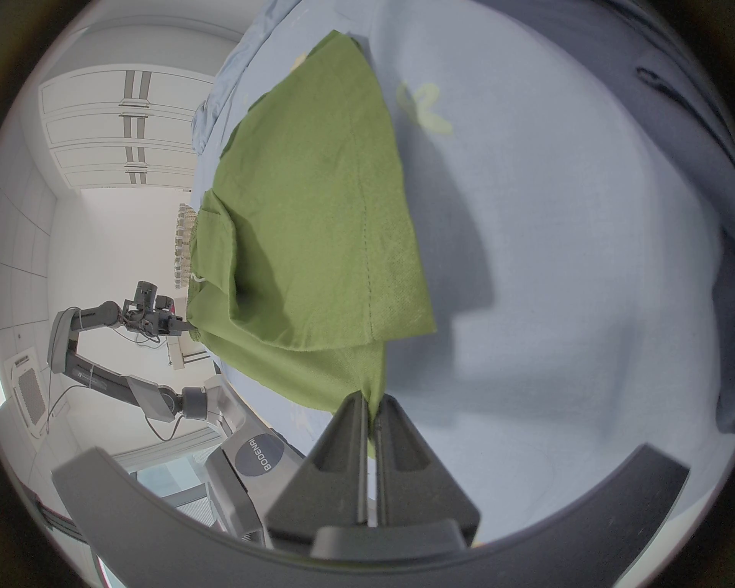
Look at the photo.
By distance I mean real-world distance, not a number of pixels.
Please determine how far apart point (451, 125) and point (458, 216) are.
41 millimeters
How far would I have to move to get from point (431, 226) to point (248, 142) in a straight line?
190 millimeters
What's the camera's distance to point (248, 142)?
139 millimeters
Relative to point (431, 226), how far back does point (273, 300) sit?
68 millimeters
